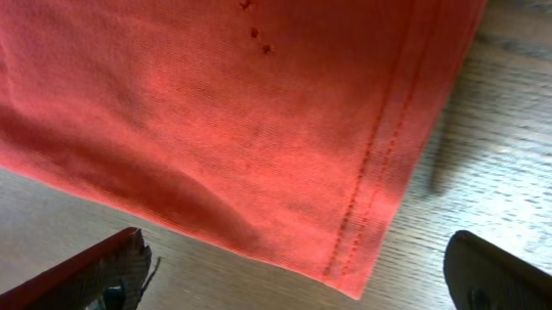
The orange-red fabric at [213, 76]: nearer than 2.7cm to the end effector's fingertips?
no
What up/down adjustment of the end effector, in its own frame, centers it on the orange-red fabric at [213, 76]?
up 4.0cm
